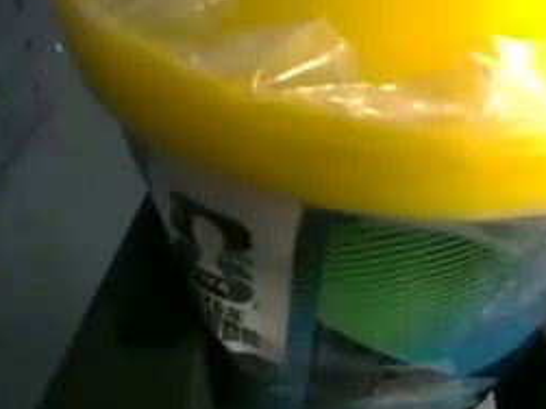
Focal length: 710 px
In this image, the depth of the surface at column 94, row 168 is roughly 31.3 cm.
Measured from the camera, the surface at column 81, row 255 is 28.6 cm away.
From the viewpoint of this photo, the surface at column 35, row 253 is 28.6 cm away.
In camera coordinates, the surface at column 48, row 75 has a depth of 33.1 cm.
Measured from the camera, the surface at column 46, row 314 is 27.1 cm away.
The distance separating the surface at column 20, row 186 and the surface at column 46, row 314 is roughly 6.4 cm.
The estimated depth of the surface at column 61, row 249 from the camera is 28.8 cm.
